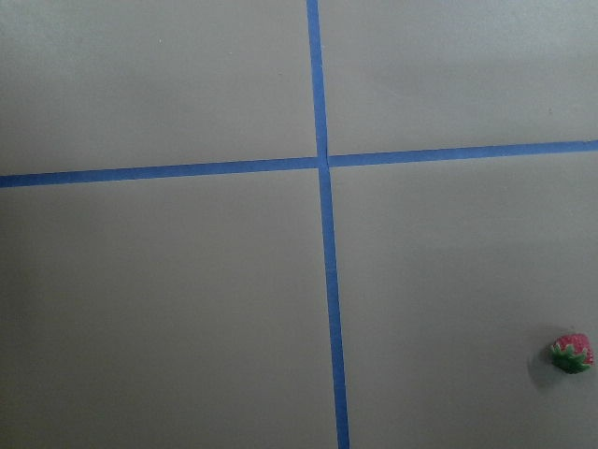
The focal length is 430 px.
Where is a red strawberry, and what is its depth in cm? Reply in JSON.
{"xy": [572, 351], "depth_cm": 34.7}
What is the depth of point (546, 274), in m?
0.38
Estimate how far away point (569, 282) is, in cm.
37.7
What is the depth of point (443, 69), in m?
0.38
